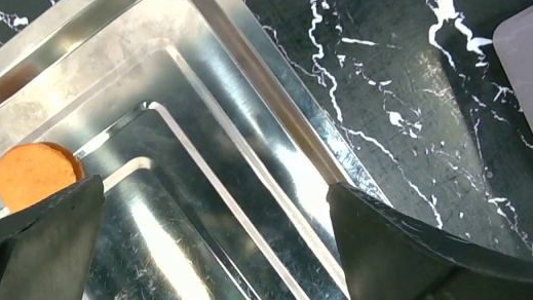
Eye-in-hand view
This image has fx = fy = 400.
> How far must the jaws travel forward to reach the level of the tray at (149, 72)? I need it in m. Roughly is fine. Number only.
0.08
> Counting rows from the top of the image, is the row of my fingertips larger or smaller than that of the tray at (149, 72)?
larger
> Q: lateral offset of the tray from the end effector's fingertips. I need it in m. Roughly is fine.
0.04 to the left
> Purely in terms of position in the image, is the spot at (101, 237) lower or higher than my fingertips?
lower
